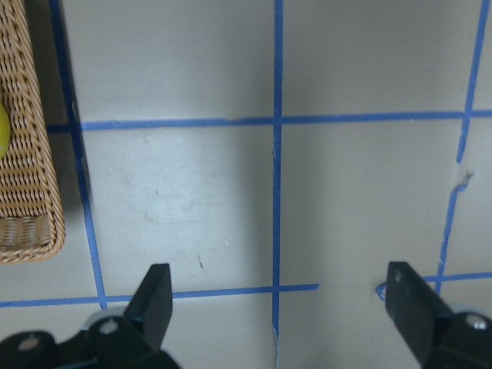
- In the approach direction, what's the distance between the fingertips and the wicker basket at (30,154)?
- ~9.5 in
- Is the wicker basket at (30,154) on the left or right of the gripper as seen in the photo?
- left
